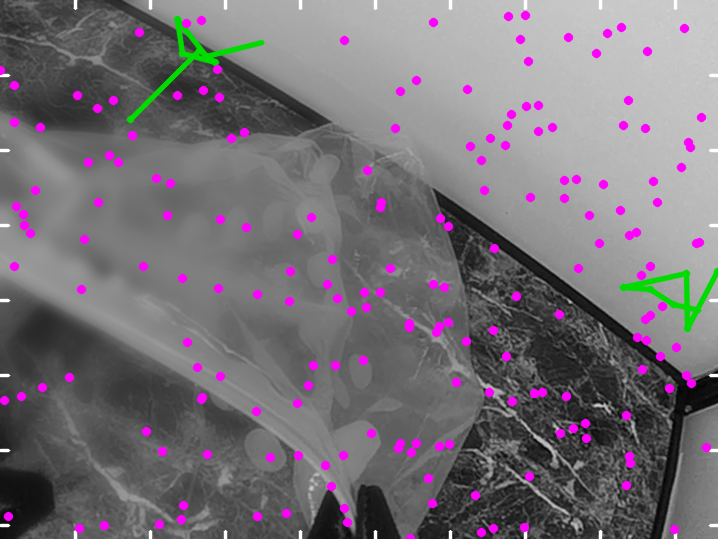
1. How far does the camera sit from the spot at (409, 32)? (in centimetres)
40.4 cm
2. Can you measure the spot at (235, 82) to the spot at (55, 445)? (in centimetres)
38.5 cm
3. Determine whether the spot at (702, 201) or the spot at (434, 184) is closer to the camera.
the spot at (702, 201)
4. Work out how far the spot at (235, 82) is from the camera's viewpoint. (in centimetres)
48.0 cm
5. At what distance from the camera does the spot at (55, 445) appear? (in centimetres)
27.3 cm
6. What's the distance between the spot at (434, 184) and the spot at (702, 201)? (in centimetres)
27.4 cm
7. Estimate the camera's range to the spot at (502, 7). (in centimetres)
35.0 cm
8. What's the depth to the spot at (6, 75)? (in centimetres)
39.0 cm
